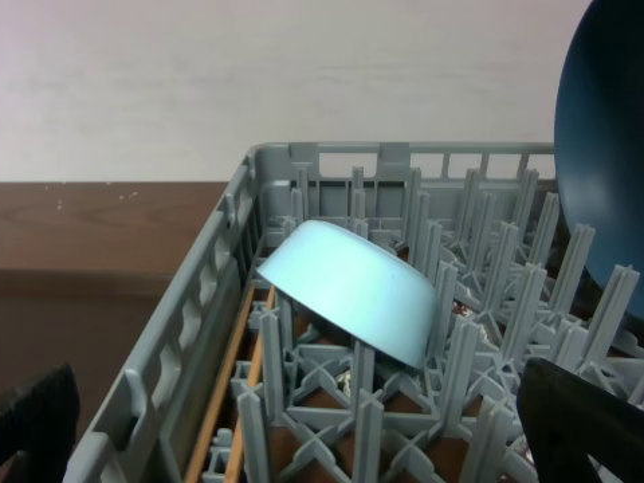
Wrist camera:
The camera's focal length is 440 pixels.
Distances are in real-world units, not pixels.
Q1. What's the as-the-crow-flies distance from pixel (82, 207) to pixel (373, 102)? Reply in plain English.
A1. Close to 40.6 cm.

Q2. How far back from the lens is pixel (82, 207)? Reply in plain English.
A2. Pixel (82, 207) sits about 55.7 cm away.

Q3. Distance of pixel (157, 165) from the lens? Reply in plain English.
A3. 61.5 cm.

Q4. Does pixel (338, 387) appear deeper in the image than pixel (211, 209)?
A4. nope

